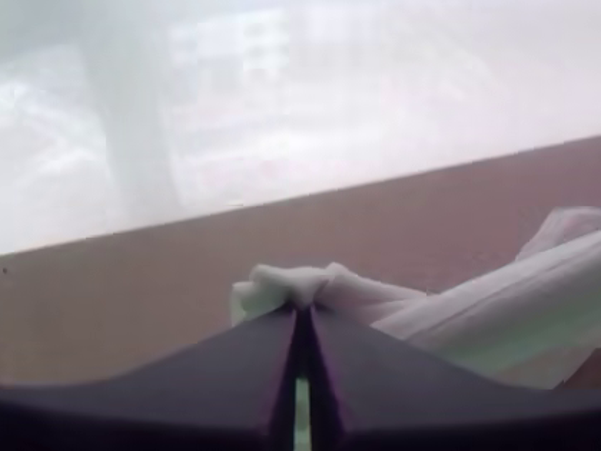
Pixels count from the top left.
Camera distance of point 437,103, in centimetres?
Point 437,103 sits about 78.6 centimetres away.
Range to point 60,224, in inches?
It's roughly 29.3 inches from the lens.
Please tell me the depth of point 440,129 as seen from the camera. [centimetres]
Around 82.3 centimetres.
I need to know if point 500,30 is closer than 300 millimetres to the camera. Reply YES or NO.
NO
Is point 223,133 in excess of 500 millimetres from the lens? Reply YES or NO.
YES
